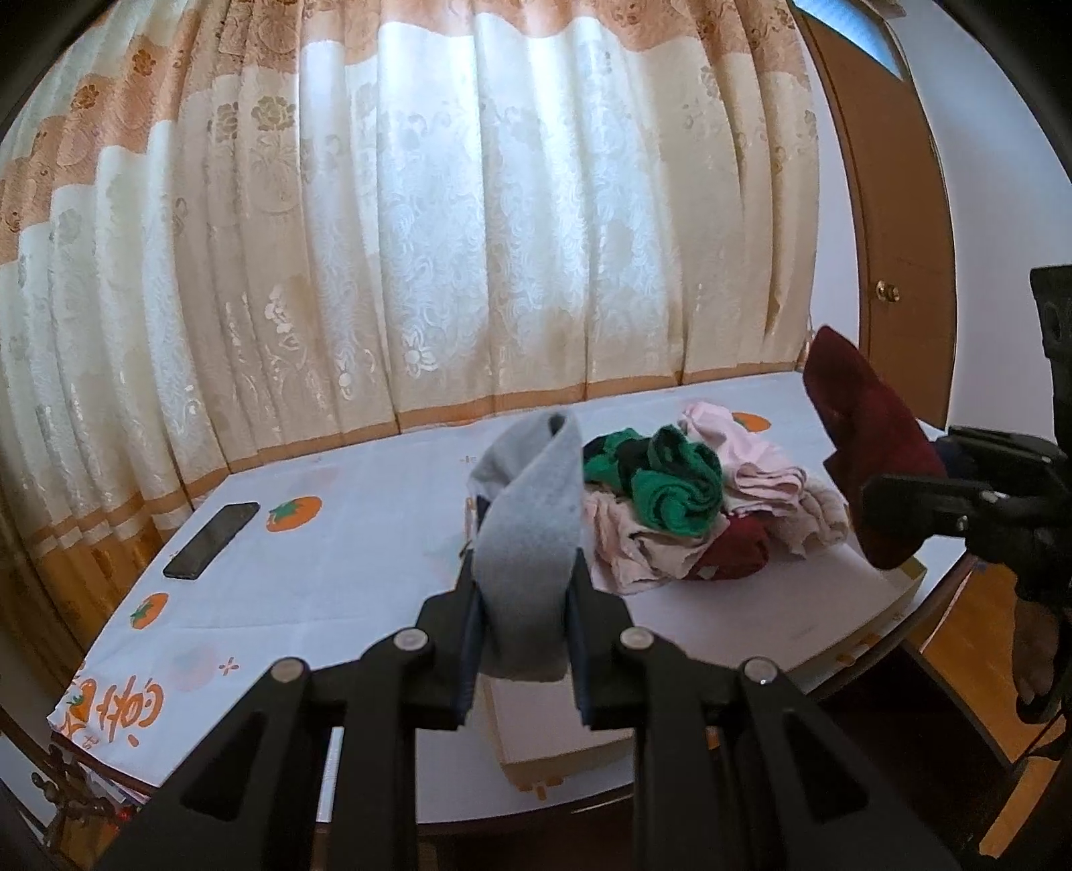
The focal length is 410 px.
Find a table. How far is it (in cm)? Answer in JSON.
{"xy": [336, 557], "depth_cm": 35.4}
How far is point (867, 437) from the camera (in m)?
0.102
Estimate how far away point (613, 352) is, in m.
0.662
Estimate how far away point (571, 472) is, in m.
0.101
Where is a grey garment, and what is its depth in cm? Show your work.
Pixel: (530, 530)
Edges: (470, 545), (581, 546)
Size in pixels = sqrt((581 - 470)^2 + (546 - 545)^2) = 111 px
True size ≈ 2.7 cm
Depth = focal length * true size / size in pixels = 410 * 2.7 / 111 = 10.0 cm
